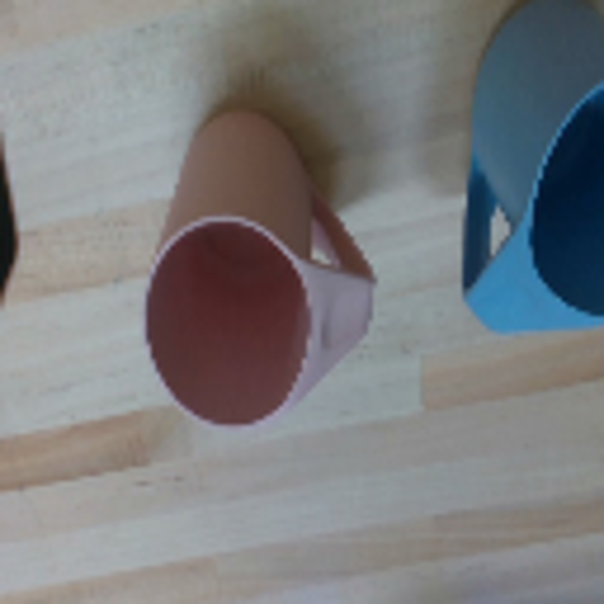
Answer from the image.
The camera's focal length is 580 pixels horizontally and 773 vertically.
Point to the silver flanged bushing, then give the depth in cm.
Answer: No silver flanged bushing visible.
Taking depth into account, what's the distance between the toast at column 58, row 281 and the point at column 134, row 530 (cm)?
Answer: Not in this picture.
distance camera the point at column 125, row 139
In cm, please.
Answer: 31.8 cm.
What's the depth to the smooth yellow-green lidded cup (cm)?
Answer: Smooth yellow-green lidded cup not visible.
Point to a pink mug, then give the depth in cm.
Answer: column 238, row 294, 32.7 cm
